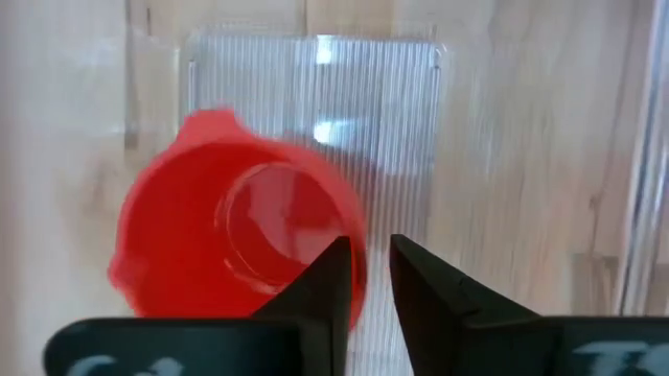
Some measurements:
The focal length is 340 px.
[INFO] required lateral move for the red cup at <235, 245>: left
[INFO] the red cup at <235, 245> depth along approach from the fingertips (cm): 3.6
